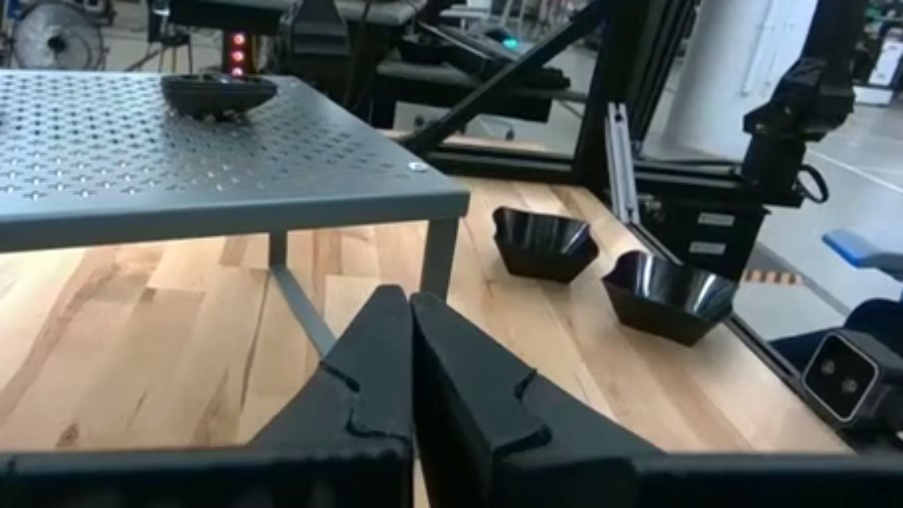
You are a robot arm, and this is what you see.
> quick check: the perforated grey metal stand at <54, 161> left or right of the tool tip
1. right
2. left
2.
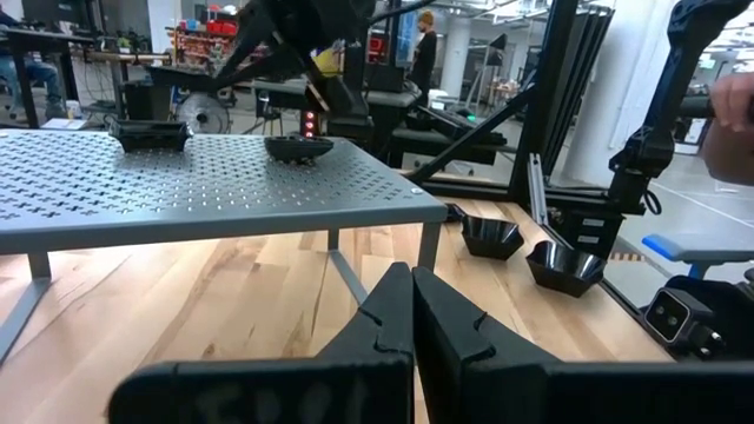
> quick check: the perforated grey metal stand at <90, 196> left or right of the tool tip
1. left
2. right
1.
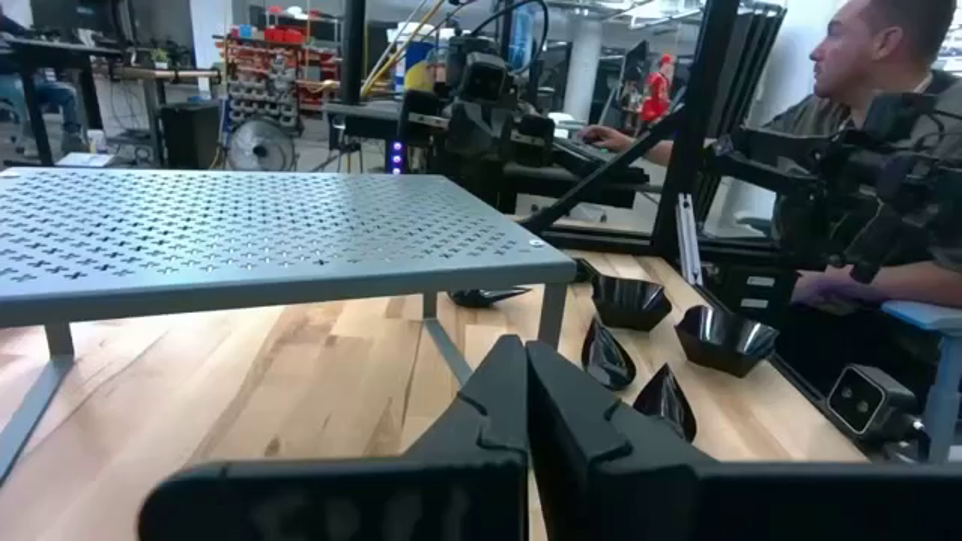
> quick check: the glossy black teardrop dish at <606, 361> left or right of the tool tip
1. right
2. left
1.
